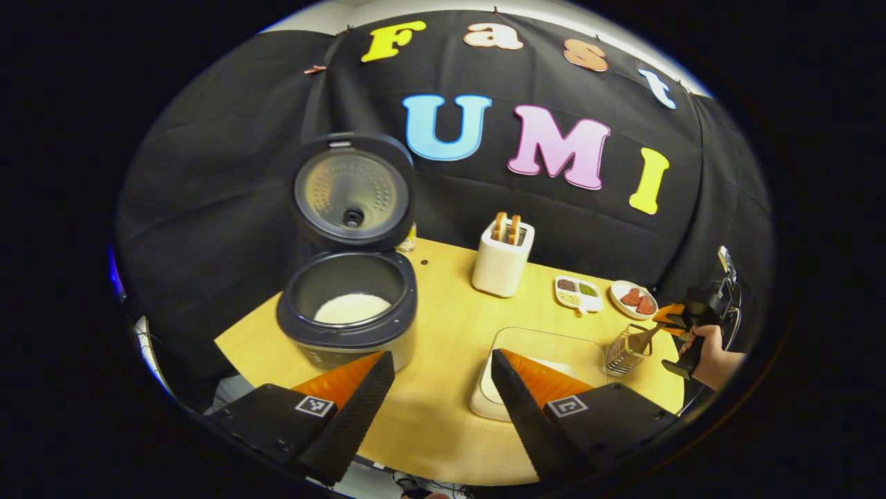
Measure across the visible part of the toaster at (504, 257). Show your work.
Real size ≈ 12.4 cm
Opposite edges: (478, 249), (525, 264)
Size in the image = √((525 - 478)² + (264 - 249)²) = 49 px
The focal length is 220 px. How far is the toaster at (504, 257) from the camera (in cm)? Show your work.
Distance from the camera = focal length × real size / size in the image = 220 × 12.4 / 49 = 55.7 cm
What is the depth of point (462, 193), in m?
0.78
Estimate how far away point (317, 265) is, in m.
0.37
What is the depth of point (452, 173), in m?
0.76
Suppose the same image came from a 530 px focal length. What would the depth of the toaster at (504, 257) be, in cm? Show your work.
Distance from the camera = focal length × real size / size in the image = 530 × 12.4 / 49 = 134.1 cm
